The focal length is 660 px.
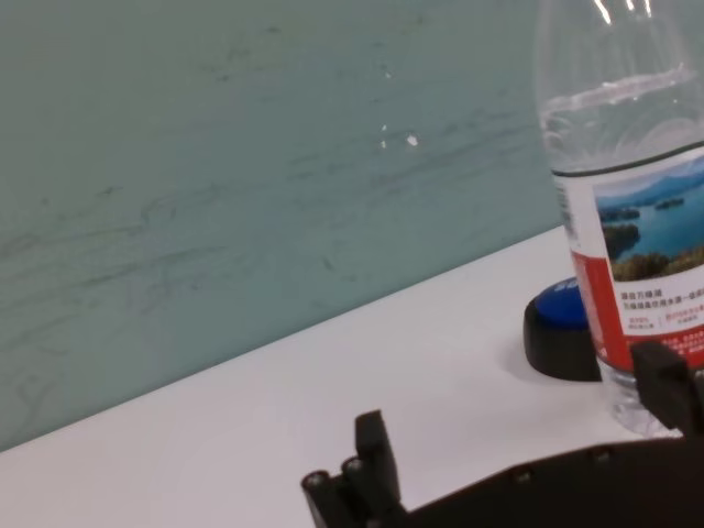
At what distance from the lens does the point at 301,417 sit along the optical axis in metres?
0.420

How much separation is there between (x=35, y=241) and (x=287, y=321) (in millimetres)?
204

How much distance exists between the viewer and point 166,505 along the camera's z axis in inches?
14.53

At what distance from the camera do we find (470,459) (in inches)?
12.72

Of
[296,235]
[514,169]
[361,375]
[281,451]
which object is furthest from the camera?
[514,169]

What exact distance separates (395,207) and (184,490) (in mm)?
303

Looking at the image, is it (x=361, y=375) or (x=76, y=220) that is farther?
(x=76, y=220)

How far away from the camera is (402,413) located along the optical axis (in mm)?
386

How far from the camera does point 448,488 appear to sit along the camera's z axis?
30.7 centimetres

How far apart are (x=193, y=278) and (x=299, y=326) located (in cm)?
10.0

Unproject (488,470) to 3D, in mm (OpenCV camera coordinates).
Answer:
(60, 91, 311)

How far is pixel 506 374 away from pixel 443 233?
0.761 ft

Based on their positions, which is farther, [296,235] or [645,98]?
[296,235]

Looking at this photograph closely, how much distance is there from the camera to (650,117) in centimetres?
24.5

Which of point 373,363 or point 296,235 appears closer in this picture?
point 373,363

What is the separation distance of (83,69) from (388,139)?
0.243 meters

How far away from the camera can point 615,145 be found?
0.833 ft

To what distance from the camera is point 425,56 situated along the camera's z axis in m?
0.565

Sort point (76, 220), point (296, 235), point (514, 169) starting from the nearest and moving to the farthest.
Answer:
1. point (76, 220)
2. point (296, 235)
3. point (514, 169)

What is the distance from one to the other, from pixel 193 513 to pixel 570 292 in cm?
23.9

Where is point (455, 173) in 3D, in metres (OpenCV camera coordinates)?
(0.086, -0.093, 0.595)

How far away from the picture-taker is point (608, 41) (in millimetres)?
255

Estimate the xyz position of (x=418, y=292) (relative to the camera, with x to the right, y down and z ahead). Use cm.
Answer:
(5.1, 1.4, 57.9)
